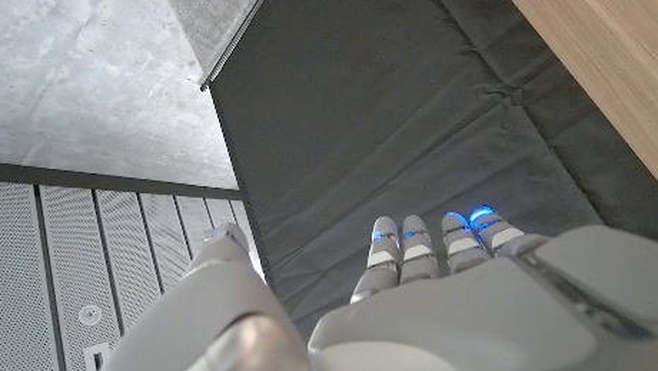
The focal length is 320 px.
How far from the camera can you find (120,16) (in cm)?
99.7

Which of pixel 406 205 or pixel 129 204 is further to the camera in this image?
pixel 129 204

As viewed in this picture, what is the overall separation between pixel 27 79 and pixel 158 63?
0.379 metres

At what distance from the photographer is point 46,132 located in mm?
1196

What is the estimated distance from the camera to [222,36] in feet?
3.947

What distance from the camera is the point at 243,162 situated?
108.9 centimetres

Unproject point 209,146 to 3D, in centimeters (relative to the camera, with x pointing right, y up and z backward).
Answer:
(-62.5, 18.2, -166.9)

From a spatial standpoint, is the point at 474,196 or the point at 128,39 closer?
the point at 474,196

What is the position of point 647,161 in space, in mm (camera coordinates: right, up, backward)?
(435, 30, -435)

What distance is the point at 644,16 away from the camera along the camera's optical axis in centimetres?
29.5

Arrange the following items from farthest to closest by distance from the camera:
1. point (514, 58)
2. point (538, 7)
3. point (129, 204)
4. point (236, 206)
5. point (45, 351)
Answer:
point (236, 206) → point (129, 204) → point (45, 351) → point (514, 58) → point (538, 7)

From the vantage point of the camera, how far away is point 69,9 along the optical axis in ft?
3.025

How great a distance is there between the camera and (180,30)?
1.117 m

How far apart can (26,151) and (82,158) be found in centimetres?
18.0

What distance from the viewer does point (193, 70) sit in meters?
1.263

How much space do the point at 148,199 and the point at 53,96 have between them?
24.27 inches

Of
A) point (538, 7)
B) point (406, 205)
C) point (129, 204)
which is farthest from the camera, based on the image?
point (129, 204)

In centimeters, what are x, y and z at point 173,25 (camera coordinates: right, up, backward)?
(-52.2, 49.3, -108.9)

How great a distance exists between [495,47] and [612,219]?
351 millimetres

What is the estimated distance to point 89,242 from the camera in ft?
4.299

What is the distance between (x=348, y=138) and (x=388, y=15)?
291 mm

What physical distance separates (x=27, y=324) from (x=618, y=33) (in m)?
1.583

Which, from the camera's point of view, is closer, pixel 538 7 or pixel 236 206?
pixel 538 7
